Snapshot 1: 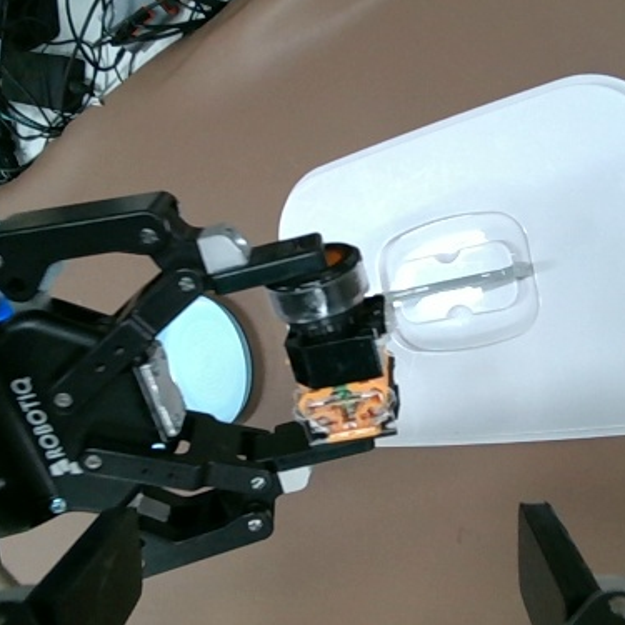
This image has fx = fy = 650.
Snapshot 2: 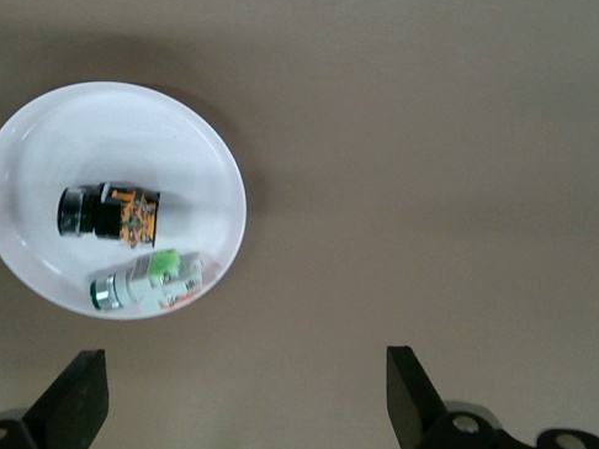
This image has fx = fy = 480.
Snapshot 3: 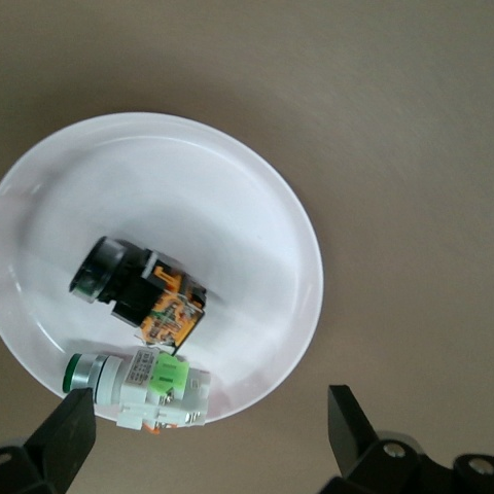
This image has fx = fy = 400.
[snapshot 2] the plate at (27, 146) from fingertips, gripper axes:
left 16.1 centimeters, then up 6.6 centimeters, then forward 17.6 centimeters
